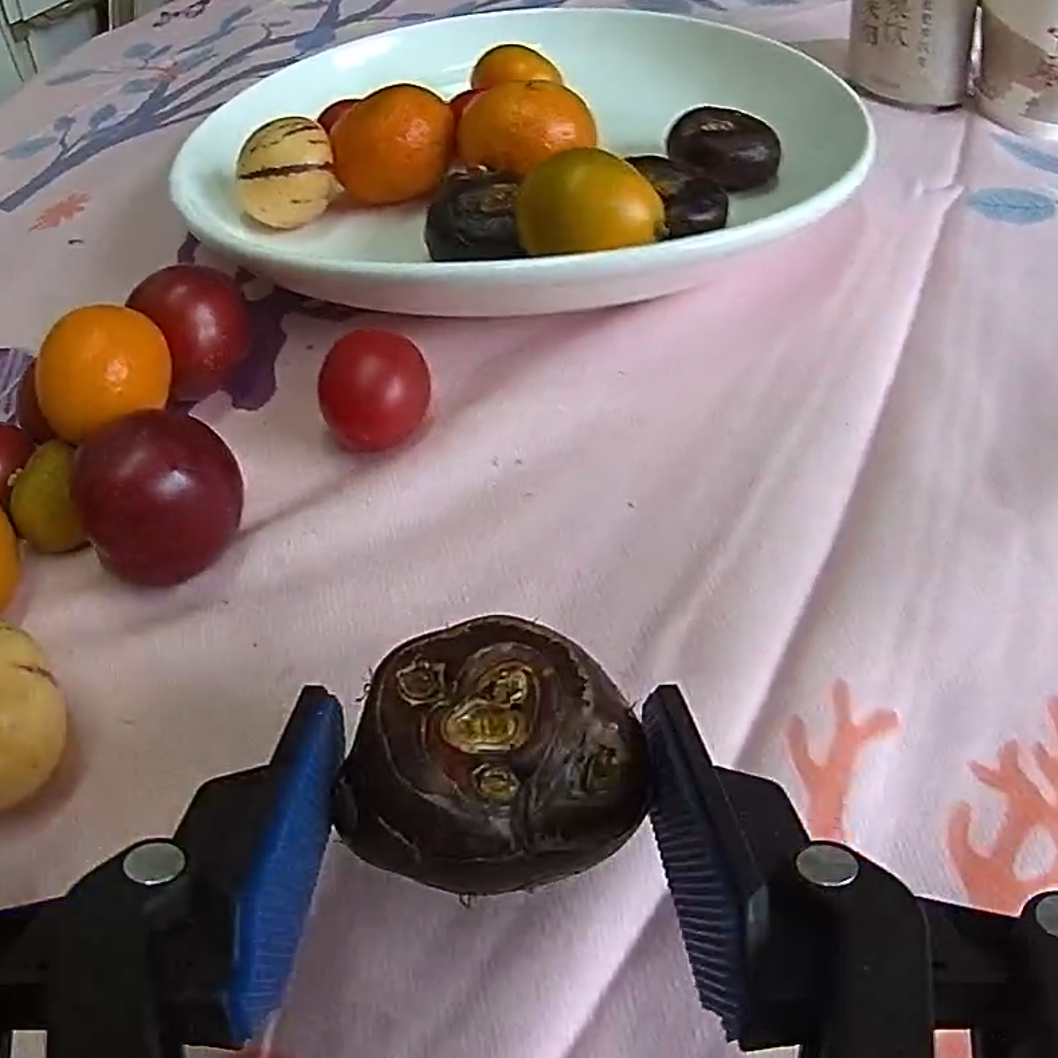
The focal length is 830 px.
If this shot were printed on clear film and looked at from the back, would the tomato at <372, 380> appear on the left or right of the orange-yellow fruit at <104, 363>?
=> left
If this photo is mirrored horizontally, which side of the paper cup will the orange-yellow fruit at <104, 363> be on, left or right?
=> right
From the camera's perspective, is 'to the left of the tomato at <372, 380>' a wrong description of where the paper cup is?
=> yes
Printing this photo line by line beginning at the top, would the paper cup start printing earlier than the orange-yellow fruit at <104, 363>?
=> yes
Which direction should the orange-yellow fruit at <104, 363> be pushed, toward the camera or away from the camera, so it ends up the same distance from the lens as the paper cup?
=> away from the camera
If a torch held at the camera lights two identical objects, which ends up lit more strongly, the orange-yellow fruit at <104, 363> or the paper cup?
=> the orange-yellow fruit
